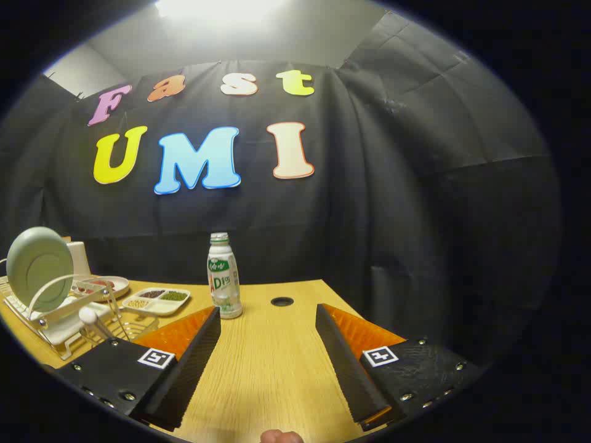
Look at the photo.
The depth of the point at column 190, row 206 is 25.8 inches.
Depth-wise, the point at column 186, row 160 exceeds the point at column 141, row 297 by 11.8 inches.
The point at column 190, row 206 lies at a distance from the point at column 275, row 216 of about 12.4 inches.
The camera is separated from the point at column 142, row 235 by 23.6 inches.
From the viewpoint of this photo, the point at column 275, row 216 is 28.5 inches away.
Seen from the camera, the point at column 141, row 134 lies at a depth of 24.1 inches.
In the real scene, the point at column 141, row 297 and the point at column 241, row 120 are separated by 32.0 inches, point to point.
